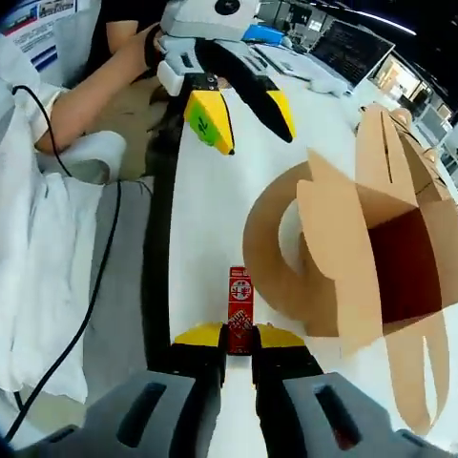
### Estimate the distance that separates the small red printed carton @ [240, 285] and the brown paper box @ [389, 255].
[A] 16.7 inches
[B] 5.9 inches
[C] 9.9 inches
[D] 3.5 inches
[B]

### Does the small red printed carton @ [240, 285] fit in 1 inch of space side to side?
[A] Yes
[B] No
[A]

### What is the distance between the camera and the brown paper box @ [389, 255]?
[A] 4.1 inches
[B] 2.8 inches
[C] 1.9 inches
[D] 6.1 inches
[D]

